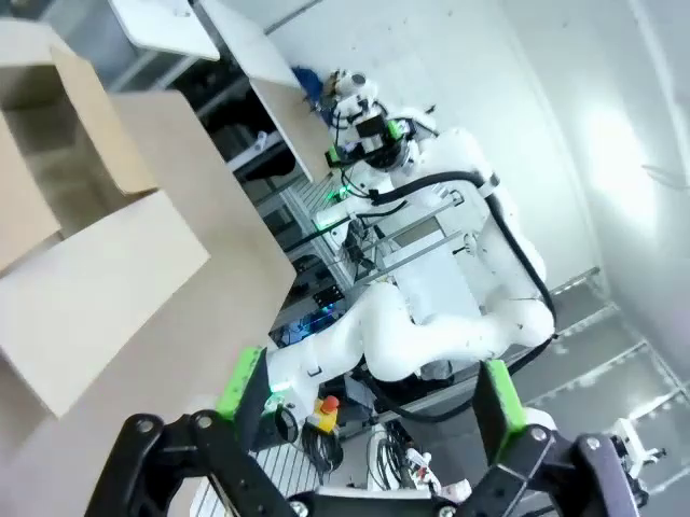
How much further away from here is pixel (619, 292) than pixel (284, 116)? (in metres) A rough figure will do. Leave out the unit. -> 1.1
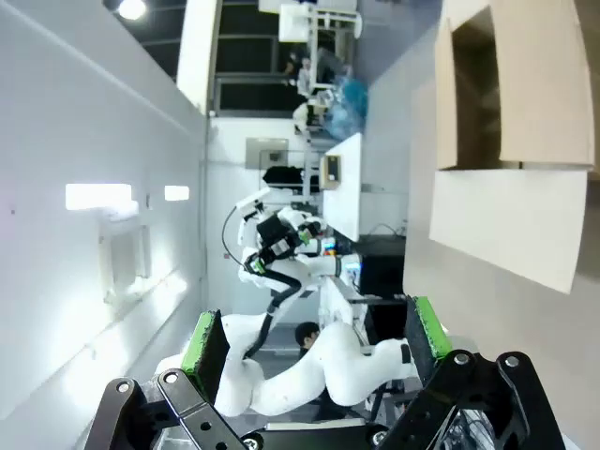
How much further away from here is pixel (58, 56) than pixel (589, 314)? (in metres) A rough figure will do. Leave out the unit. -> 1.2
